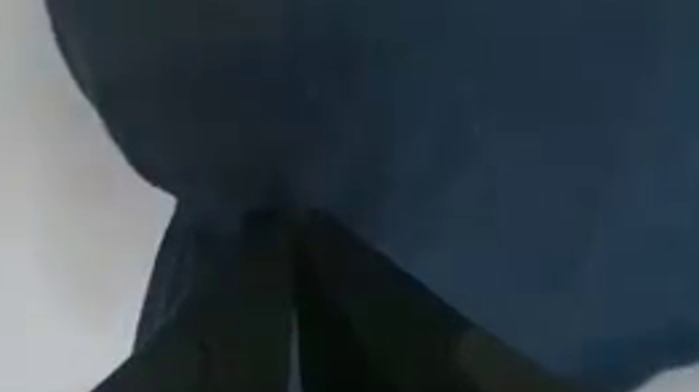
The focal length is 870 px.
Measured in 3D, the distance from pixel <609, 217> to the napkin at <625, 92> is 2.5 cm.
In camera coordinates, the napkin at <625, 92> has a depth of 16.0 cm.
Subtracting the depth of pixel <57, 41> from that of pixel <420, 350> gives -7.5 cm.
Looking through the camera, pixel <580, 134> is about 16.2 cm away.
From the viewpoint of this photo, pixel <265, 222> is 10.2 cm away.
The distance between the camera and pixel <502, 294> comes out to 17.1 cm.
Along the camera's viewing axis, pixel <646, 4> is 15.2 cm out.
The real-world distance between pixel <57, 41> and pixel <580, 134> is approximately 9.5 cm.
